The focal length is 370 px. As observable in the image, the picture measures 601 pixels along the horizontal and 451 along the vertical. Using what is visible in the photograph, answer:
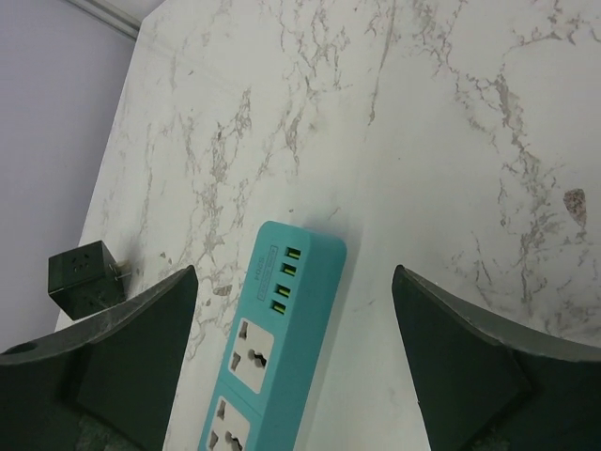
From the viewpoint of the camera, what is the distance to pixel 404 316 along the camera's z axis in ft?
0.45

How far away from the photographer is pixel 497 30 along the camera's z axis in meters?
0.18

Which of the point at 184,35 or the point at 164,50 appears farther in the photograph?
the point at 164,50

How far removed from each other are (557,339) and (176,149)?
41.9 cm

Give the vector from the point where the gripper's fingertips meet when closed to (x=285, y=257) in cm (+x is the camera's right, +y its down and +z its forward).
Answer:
(-0.5, -0.3, 6.0)

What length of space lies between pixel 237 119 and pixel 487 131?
0.761ft

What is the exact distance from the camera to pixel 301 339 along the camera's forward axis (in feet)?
0.66

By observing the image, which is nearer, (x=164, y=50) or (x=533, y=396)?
(x=533, y=396)

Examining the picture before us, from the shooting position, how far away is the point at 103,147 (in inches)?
27.48

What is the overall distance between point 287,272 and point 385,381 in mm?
75

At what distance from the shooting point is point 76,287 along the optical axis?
387 mm

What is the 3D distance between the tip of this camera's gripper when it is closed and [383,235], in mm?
74

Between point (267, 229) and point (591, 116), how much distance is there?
0.542ft

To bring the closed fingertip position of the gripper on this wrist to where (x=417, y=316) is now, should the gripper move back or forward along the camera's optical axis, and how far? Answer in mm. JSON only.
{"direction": "back", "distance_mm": 29}

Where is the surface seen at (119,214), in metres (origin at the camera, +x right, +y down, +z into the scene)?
(-0.255, -0.017, 0.521)

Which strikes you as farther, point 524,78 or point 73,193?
point 73,193

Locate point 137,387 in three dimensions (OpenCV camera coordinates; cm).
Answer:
(-4.2, 4.2, 9.5)

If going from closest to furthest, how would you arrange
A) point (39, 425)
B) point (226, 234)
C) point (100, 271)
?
point (39, 425), point (226, 234), point (100, 271)

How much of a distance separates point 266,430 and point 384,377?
72 millimetres

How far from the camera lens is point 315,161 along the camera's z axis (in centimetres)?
25.5

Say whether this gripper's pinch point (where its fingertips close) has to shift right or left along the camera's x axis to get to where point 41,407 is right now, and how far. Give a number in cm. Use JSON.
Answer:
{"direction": "left", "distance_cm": 4.1}

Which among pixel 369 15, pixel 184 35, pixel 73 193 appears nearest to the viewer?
pixel 369 15

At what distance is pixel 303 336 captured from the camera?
0.667 feet

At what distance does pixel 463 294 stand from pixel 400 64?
0.14m

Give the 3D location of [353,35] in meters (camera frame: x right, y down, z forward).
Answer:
(0.038, -0.134, 0.256)

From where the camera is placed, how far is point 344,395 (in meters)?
0.20

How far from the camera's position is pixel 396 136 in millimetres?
211
